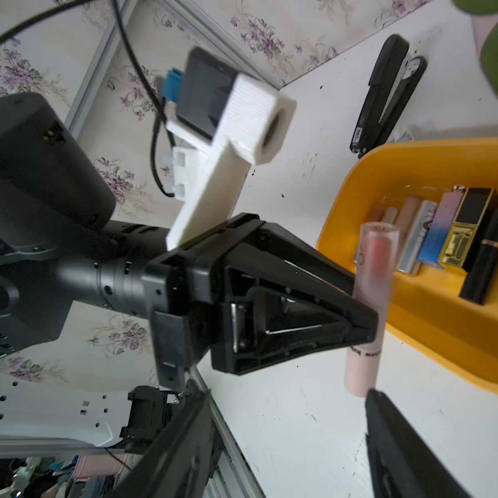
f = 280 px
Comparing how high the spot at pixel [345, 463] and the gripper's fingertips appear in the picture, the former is lower.
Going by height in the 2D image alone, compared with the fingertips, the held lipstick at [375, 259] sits higher.
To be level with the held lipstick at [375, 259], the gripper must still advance 2 in.
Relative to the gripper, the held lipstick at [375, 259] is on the right.
